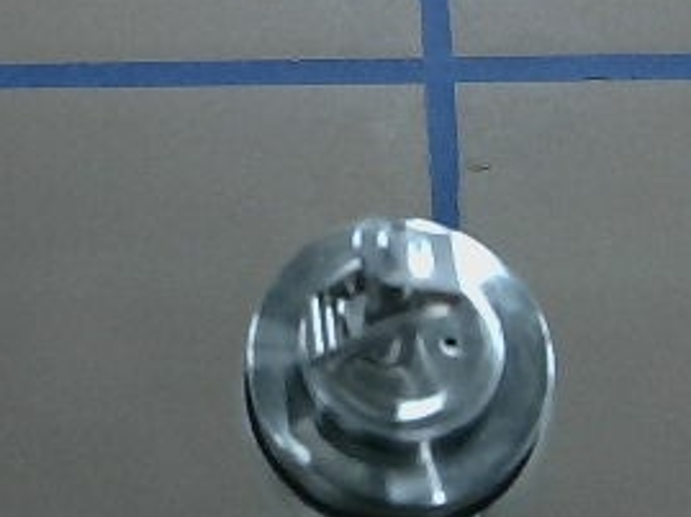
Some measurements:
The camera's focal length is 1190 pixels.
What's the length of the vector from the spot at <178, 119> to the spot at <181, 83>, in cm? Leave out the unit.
1.4
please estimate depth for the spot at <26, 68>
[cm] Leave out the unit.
40.6
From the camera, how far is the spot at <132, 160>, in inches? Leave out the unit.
15.6
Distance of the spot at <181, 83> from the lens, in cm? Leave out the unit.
40.6
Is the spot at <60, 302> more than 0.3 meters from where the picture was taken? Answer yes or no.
yes
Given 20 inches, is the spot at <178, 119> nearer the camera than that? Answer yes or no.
yes
